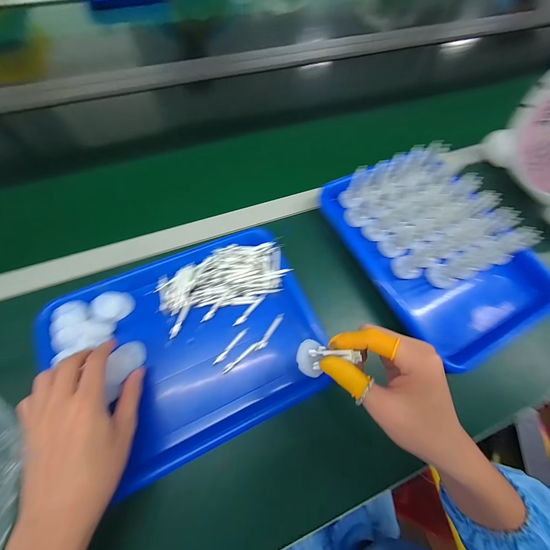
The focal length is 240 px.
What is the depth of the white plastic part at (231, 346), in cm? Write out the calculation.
Opposite edges: (246, 328), (214, 365)
Real span ≈ 6.5 cm
Span in the image = √((246 − 214)² + (365 − 328)²) = 49 px
Depth = focal length × real span ÷ span in the image = 240 × 6.5 ÷ 49 = 31.8 cm
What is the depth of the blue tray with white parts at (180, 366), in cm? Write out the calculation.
Opposite edges: (37, 369), (275, 238)
Real span ≈ 35.5 cm
Span in the image = √((275 − 37)² + (369 − 238)²) = 272 px
Depth = focal length × real span ÷ span in the image = 240 × 35.5 ÷ 272 = 31.3 cm
